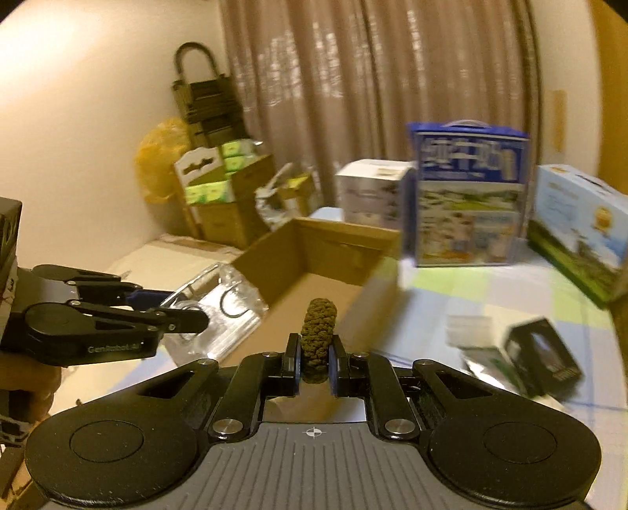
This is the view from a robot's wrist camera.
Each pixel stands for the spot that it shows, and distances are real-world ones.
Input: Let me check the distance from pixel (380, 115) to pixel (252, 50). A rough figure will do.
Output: About 101 cm.
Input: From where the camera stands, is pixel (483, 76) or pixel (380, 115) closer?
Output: Pixel (483, 76).
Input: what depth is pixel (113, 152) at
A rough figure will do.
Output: About 127 cm.
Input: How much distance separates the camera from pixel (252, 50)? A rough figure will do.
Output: About 152 cm.
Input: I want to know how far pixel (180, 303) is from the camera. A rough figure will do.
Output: About 22 cm.
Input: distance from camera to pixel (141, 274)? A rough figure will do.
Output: About 132 cm.
